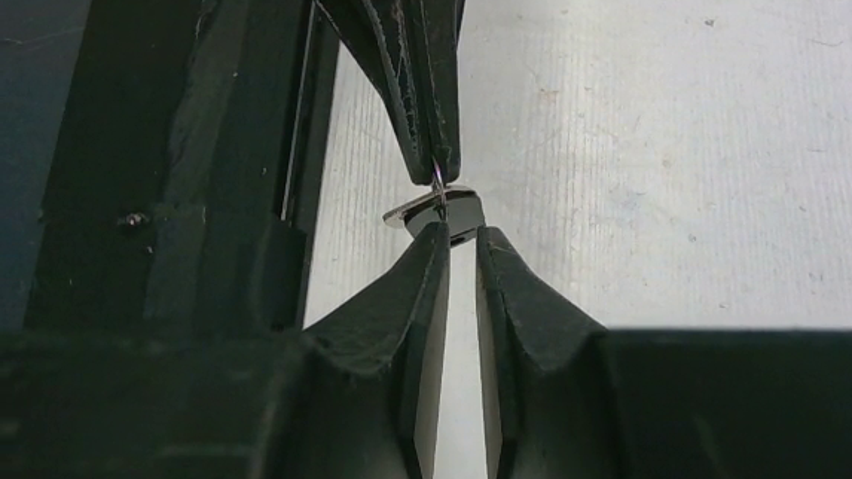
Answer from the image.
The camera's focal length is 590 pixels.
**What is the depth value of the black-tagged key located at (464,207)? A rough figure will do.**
6 inches.

